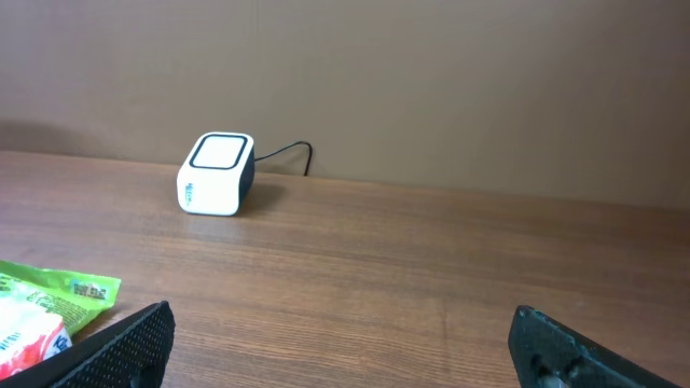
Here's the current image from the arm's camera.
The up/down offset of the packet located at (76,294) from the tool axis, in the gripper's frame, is 14.9 centimetres down.
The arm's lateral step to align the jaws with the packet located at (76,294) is 24.9 centimetres to the left.
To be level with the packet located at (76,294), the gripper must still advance 18.0 centimetres.
